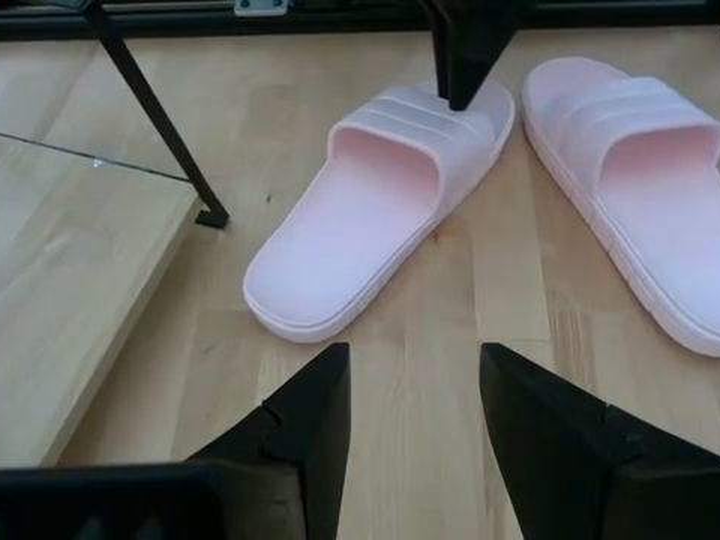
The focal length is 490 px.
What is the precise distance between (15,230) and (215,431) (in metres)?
0.190

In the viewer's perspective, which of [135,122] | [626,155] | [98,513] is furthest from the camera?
[135,122]

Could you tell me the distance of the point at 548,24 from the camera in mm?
451

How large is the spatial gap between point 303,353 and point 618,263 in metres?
0.218

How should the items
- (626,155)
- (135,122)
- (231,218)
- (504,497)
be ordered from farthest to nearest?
1. (135,122)
2. (231,218)
3. (626,155)
4. (504,497)

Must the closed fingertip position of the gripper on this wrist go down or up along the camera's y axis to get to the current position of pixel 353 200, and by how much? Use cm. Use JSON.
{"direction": "up", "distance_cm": 6.9}

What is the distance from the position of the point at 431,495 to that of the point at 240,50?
16.44 inches

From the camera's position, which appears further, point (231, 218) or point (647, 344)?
point (231, 218)

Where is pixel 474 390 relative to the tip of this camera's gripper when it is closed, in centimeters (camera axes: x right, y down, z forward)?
(5.8, 5.5, 18.9)

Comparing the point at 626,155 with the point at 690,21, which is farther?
the point at 690,21

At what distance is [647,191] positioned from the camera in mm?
321

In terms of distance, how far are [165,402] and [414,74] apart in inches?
13.22

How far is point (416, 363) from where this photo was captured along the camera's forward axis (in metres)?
0.309

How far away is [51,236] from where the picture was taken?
0.321m

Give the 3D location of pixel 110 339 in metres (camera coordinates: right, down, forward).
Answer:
(-0.144, 0.040, 0.282)

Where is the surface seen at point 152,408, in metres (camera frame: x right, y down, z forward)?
(-0.132, 0.088, 0.309)

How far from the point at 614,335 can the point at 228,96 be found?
0.367 meters

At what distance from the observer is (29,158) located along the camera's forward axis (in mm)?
356

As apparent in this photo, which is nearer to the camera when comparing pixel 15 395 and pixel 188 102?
pixel 15 395

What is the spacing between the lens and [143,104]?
25.2cm

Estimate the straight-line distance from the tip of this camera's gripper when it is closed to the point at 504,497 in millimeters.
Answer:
205

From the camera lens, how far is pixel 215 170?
15.67 inches

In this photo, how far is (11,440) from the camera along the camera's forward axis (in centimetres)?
26.2

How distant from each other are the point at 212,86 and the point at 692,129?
1.256 feet

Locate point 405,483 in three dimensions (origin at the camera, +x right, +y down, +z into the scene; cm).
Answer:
(2.6, 12.3, 27.7)

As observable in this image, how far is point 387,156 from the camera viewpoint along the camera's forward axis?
1.161 feet

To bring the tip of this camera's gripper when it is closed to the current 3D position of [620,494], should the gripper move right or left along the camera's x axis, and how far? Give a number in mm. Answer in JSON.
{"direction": "right", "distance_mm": 18}
